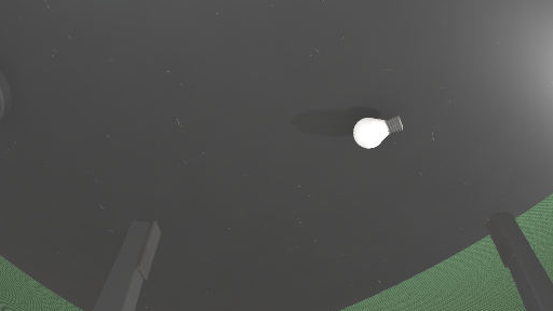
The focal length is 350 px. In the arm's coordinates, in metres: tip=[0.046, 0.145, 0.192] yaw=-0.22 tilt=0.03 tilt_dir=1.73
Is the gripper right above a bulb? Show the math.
Bulb: pixel (375, 131)
Going straight down, the gripper lands at: (304, 4)
Gap right in the image ≈ 0.075 m
Gap up in the image ≈ -0.126 m
Image right, in the arm's axes = (cos(yaw), sin(yaw)) = (cos(-0.22), sin(-0.22)) = (0.976, -0.218)
Image up, in the arm's axes = (-sin(yaw), cos(yaw)) = (0.218, 0.976)
Move = gap right * image right + gap up * image up = 0.075 * (0.976, -0.218) + (-0.126) * (0.218, 0.976) = (0.046, -0.139) m
Goal = tip + move = (0.046, 0.145) + (0.046, -0.139) = (0.092, 0.006) m
Distance to move = sqrt(0.046^2 + (-0.139)^2) = 0.146 m
Lined up (within 0.02 m)? 0.146 >= 0.02, so no
